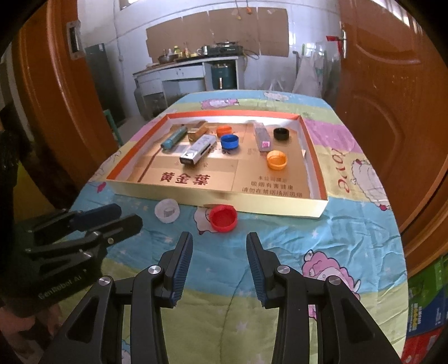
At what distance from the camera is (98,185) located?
262 mm

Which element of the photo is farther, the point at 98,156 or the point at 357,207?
the point at 98,156

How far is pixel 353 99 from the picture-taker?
58.0 centimetres

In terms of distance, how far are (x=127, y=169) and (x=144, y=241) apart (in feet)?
0.473

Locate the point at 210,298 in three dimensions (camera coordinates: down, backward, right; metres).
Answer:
(0.096, -0.135, -0.010)

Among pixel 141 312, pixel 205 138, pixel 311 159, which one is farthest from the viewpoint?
pixel 205 138

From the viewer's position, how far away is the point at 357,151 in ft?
0.869

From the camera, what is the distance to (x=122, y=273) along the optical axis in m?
0.155

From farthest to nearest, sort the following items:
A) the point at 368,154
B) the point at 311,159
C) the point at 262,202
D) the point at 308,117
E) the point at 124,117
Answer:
the point at 124,117 > the point at 368,154 > the point at 308,117 > the point at 311,159 > the point at 262,202

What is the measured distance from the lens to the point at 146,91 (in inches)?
64.89

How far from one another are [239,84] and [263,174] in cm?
162.3

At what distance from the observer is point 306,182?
0.712ft

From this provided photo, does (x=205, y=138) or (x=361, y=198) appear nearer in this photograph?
(x=361, y=198)

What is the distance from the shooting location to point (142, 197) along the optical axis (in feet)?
0.742

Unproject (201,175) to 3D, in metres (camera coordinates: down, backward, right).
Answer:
(-0.023, -0.244, -0.028)

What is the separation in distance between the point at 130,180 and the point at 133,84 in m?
2.680

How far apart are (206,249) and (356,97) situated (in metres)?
0.923

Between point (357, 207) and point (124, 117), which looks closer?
point (357, 207)

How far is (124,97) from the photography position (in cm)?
221.3

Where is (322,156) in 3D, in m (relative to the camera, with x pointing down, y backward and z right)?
(-0.062, -0.258, 0.175)

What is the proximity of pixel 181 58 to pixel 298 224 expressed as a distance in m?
1.825

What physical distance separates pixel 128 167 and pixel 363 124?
2.880 feet

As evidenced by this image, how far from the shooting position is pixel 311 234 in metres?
0.164
